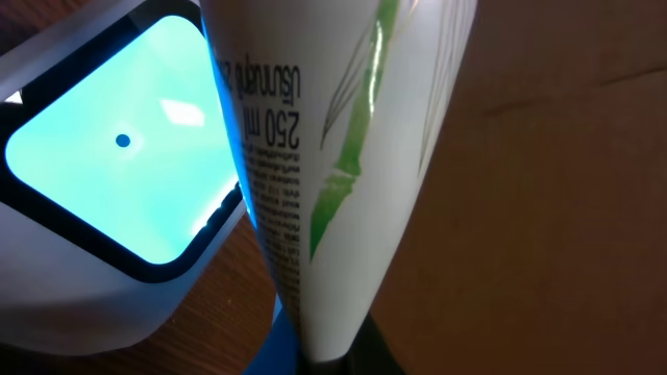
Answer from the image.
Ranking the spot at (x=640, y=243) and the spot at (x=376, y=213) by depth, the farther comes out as the spot at (x=640, y=243).
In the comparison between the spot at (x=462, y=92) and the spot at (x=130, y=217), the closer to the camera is the spot at (x=130, y=217).
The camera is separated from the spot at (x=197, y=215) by 0.123 metres.
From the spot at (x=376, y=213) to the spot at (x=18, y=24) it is 0.179 metres.
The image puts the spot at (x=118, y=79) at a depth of 0.101 metres.
